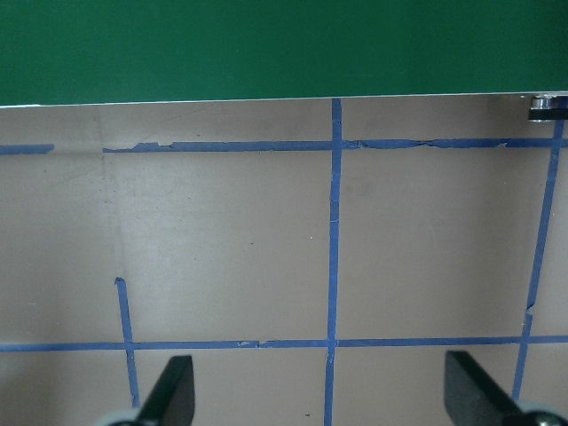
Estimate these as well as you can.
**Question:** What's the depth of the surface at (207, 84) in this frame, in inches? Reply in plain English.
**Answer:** In camera coordinates, the surface at (207, 84) has a depth of 13.9 in.

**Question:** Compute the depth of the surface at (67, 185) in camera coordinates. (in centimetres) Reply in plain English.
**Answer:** Looking through the camera, the surface at (67, 185) is about 44.9 cm away.

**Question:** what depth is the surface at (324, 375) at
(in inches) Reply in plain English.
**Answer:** The distance from the camera to the surface at (324, 375) is 20.3 in.

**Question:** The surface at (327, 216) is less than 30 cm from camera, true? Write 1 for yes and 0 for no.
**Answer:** 0

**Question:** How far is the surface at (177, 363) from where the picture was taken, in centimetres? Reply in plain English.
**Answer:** Along the camera's viewing axis, the surface at (177, 363) is 13.9 cm out.

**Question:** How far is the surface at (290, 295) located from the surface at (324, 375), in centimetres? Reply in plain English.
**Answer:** Measured point to point, the surface at (290, 295) and the surface at (324, 375) are 11.8 cm apart.

